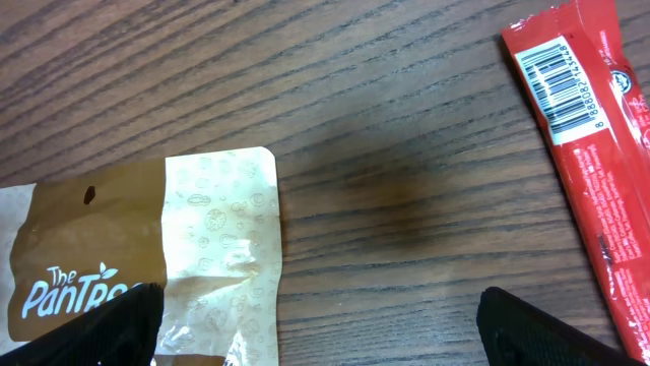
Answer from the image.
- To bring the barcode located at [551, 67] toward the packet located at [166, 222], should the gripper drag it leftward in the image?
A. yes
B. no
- A. yes
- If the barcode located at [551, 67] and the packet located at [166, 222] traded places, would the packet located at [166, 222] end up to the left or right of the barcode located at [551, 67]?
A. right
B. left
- A. right
